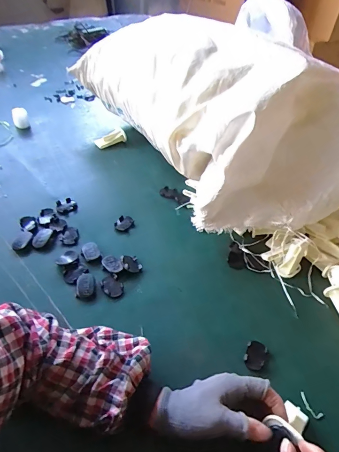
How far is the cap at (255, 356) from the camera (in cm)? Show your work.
Opposite edges: (256, 340), (256, 371)
Real size ~ 4.4 cm
Apparent size = 371 - 340 = 31 px
Focal length ~ 330 px
Distance = focal length * real size / apparent size = 330 * 4.4 / 31 = 46.8 cm
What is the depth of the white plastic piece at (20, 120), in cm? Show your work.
Opposite edges: (18, 107), (23, 130)
Real size ~ 6.2 cm
Apparent size = sqrt((23 - 18)**2 + (130 - 107)**2) = 24 px
Distance = focal length * real size / apparent size = 330 * 6.2 / 24 = 85.2 cm
